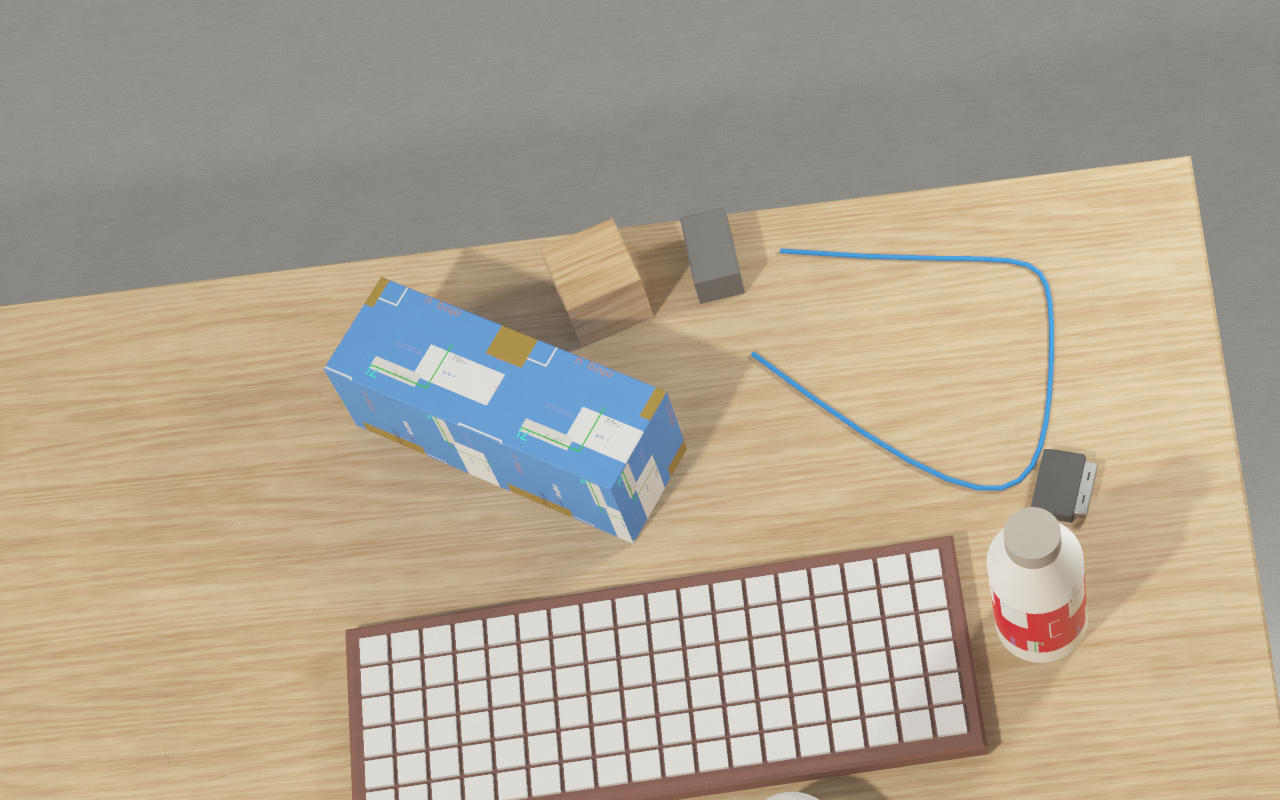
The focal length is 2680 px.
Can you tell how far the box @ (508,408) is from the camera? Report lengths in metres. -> 1.55 m
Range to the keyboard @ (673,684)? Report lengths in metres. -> 1.51 m
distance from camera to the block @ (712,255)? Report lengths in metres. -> 1.63 m
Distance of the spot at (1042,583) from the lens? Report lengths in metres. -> 1.42 m
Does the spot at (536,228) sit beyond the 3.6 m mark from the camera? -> no
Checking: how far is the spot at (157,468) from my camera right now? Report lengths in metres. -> 1.66 m
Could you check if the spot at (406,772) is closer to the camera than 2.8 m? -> yes
